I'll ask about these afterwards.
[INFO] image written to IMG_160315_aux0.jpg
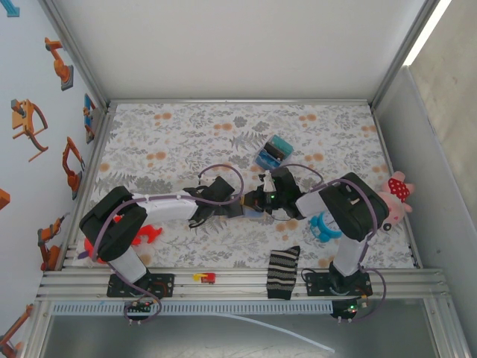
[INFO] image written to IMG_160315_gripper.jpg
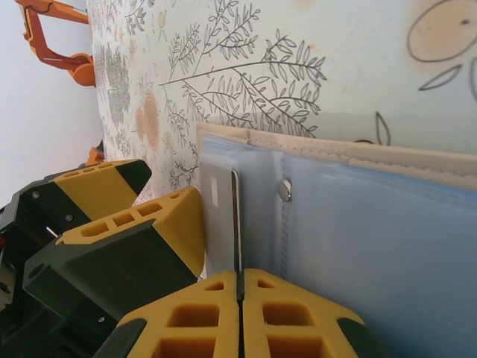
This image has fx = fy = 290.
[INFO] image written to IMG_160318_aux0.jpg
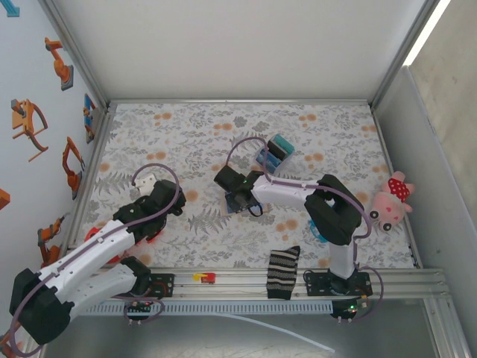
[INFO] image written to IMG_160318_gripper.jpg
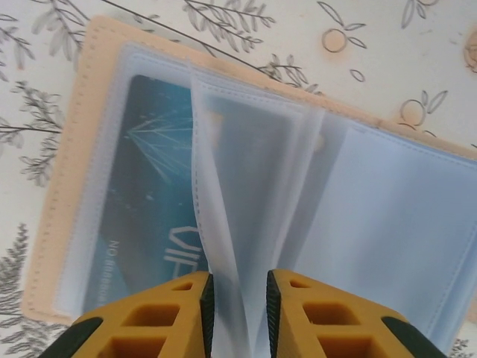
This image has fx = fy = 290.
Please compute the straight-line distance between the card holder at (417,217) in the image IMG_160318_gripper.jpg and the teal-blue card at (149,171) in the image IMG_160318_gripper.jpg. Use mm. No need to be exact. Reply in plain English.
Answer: I get 99 mm.
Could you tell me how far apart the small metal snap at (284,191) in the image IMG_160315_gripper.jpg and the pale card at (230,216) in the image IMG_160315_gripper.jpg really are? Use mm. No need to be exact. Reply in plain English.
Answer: Approximately 28 mm.
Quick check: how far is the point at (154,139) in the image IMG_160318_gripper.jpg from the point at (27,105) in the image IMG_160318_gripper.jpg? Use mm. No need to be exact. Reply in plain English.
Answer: Approximately 46 mm.
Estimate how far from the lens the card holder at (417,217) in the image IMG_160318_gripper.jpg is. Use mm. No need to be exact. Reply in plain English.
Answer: Depth: 110 mm.
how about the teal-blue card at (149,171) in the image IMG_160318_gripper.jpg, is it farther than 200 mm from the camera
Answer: nope
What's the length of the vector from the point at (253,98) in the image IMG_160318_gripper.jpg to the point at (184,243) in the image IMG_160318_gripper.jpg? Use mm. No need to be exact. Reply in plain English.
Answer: 54 mm
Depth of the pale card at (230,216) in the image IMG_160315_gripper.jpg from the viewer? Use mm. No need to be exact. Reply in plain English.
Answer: Somewhere near 114 mm.
